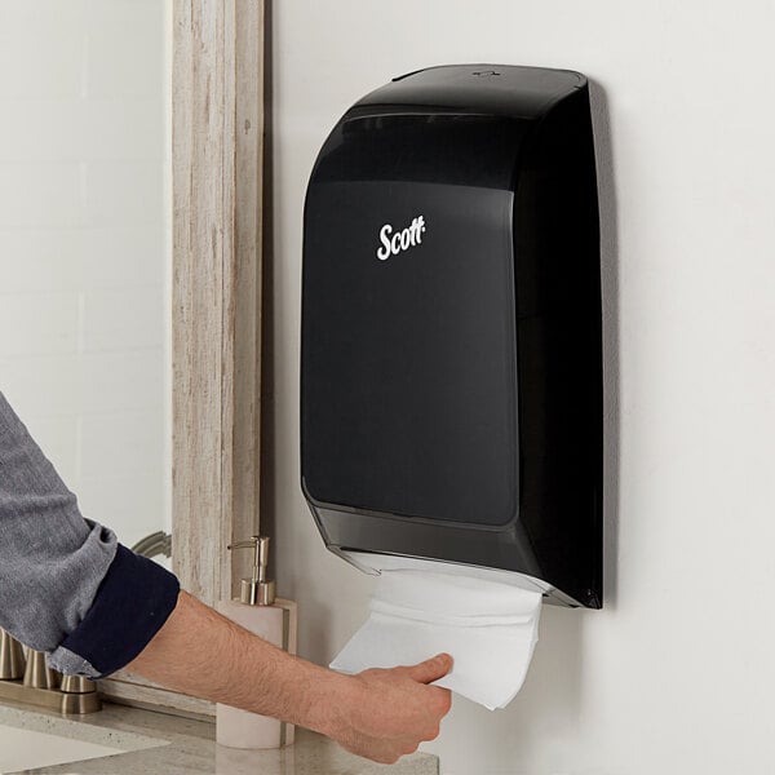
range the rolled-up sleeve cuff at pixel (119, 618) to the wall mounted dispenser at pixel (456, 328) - 39 cm
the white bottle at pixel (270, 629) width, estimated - 9 cm
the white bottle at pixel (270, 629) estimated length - 21 cm
